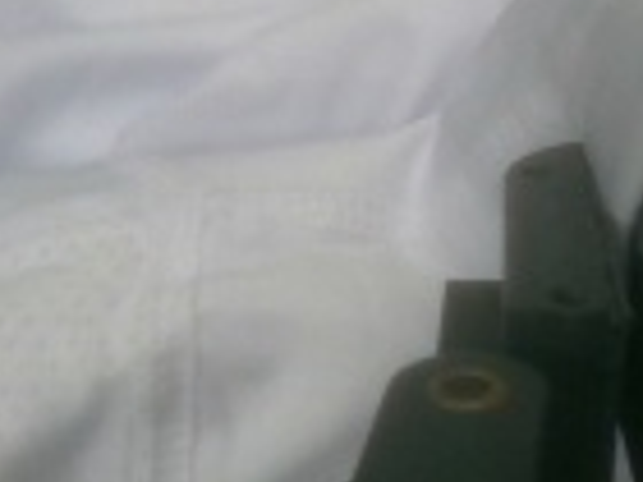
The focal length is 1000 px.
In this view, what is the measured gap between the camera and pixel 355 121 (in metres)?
0.171

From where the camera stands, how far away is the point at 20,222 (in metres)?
0.170

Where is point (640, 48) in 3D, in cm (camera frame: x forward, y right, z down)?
(9.9, 3.3, -2.0)

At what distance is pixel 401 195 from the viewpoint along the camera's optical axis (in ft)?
0.523

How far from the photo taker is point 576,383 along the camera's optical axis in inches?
3.10

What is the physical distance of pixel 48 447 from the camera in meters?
0.143

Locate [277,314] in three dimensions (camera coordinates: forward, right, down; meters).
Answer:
(0.146, -0.005, 0.010)

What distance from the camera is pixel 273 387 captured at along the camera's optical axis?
0.141m

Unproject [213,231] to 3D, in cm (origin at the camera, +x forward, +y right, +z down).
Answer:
(15.9, -1.6, -0.2)

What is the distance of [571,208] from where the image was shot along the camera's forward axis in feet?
0.305

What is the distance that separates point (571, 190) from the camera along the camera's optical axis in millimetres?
99

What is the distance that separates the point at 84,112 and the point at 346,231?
0.184 ft

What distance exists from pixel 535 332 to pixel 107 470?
83mm

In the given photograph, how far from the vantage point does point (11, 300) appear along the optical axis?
15.6 centimetres
